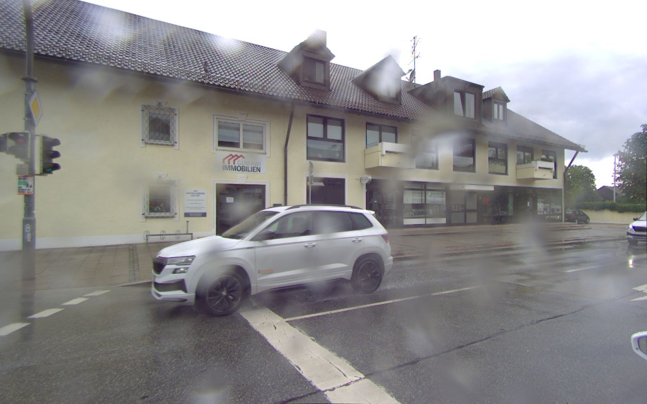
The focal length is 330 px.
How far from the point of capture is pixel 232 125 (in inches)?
584

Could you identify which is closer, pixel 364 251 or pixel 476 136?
pixel 364 251

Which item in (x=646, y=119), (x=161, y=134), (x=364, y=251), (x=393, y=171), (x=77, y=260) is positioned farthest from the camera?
(x=646, y=119)

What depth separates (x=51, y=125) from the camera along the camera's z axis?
11.2 metres

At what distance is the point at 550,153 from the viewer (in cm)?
2694

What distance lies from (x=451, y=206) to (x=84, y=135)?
19.0 m

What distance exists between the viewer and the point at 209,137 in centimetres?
1376

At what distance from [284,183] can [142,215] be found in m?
5.89

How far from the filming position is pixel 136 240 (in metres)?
12.4

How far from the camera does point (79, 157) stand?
1162 centimetres

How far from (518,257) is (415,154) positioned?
10597 millimetres

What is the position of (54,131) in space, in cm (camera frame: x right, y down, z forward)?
(-923, -238, 1127)

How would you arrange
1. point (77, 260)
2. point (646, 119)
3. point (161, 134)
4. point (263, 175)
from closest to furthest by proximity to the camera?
1. point (77, 260)
2. point (161, 134)
3. point (263, 175)
4. point (646, 119)

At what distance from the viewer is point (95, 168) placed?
38.8 ft

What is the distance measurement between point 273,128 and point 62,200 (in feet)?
27.2

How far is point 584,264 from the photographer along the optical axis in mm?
9085

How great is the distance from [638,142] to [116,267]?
51936 mm

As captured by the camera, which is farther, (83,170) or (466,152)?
(466,152)

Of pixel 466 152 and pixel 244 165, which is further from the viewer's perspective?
pixel 466 152

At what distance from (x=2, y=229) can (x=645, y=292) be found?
16.8 metres

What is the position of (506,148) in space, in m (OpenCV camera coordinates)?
(12.93, -3.88, 23.78)

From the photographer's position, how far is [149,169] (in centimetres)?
1268

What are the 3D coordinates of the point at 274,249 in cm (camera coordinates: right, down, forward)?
(-81, 68, 517)
